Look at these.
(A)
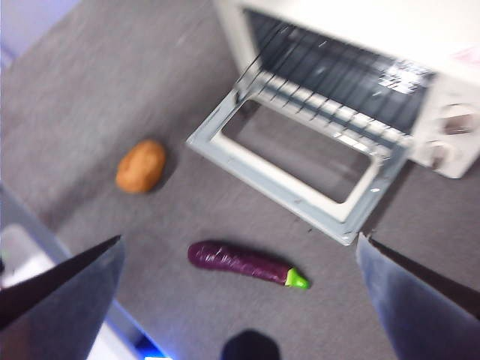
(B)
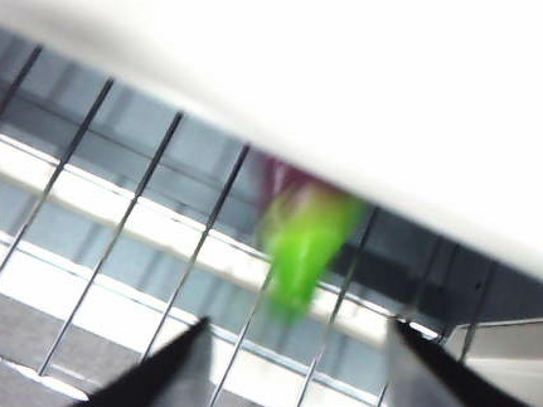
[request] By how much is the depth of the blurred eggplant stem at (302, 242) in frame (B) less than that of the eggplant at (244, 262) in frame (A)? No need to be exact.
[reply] 11in
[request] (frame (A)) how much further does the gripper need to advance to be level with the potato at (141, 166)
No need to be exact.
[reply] Roughly 16in
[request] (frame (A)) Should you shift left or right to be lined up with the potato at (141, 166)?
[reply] Left
